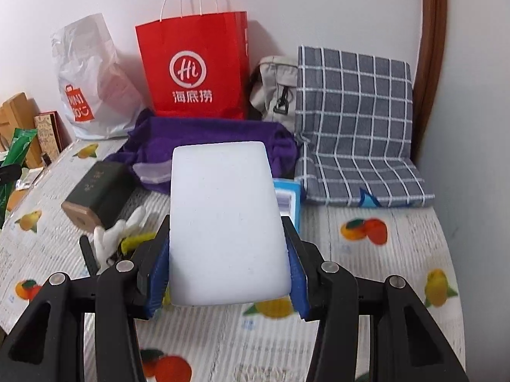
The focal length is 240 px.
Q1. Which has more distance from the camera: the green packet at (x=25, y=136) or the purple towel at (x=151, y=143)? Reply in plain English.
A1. That would be the purple towel.

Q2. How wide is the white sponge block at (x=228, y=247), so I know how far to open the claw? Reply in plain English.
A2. About 0.048 m.

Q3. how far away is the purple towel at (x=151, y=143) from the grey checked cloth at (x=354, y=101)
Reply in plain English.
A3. 0.453 m or so.

